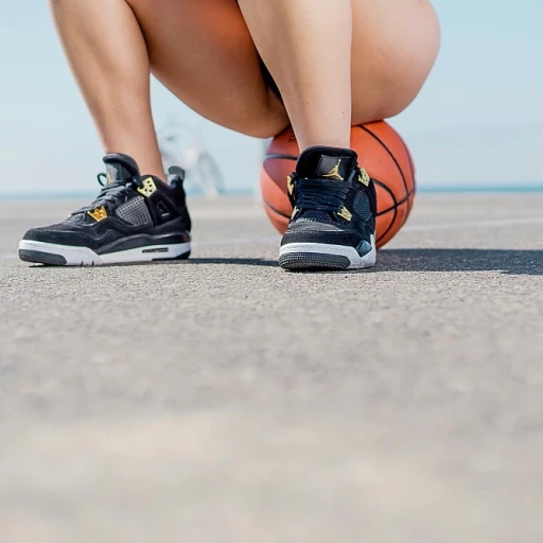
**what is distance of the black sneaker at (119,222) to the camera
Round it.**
~2.0 m

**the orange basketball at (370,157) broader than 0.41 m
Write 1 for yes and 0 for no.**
0

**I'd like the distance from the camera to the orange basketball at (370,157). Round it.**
~2.0 m

